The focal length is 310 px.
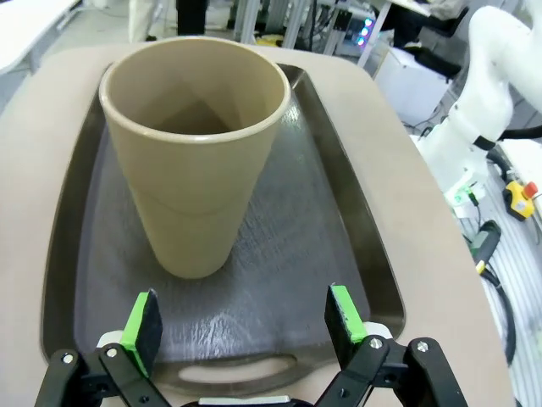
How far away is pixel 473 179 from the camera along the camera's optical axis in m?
0.528

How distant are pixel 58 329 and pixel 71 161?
15.7 centimetres

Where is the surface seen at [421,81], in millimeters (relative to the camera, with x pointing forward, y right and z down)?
(1740, 1043, -853)

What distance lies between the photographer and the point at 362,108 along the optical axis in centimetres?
44.8

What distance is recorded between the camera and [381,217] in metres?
0.327

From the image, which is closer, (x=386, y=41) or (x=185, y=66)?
(x=185, y=66)

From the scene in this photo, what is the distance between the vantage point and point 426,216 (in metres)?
0.342

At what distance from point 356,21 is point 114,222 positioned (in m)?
2.887

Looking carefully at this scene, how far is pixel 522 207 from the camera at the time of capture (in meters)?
0.600

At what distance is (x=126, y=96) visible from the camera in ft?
0.469

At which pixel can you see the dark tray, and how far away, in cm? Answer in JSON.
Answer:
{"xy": [75, 253], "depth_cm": 22.7}

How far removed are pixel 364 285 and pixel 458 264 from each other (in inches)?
5.63

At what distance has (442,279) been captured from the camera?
0.966 feet

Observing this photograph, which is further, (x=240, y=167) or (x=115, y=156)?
(x=115, y=156)

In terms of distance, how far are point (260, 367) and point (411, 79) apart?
2040mm

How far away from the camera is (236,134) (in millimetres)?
111

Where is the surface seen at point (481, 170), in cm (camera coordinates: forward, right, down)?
(52.4, 45.0, -8.3)

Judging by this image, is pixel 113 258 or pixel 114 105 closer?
pixel 114 105

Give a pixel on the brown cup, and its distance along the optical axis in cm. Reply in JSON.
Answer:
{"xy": [196, 153], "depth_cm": 11.0}
